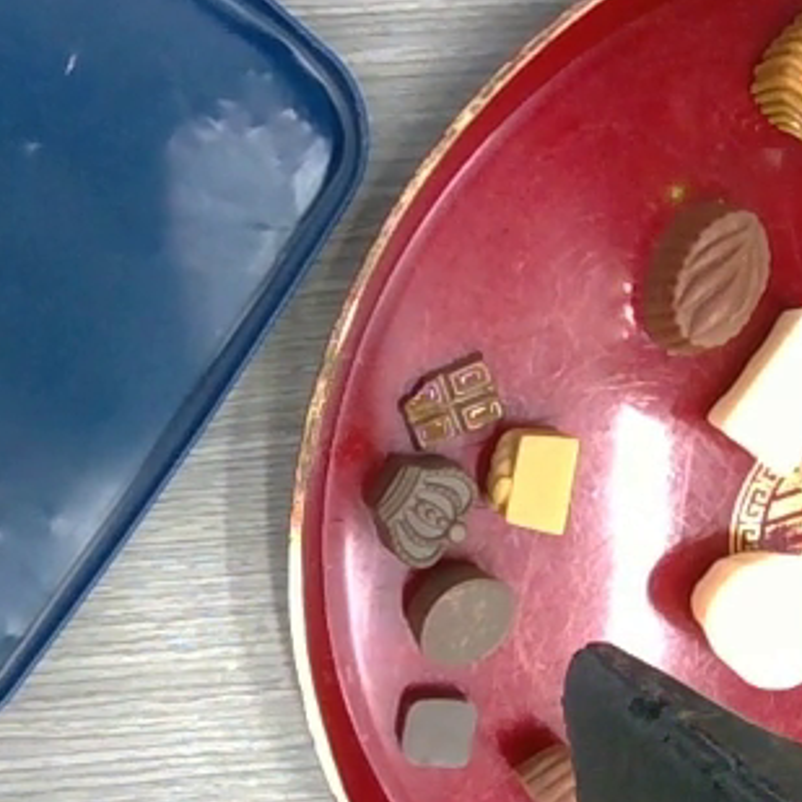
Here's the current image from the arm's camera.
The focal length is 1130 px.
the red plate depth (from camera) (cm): 26.3
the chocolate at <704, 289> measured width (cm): 2.6
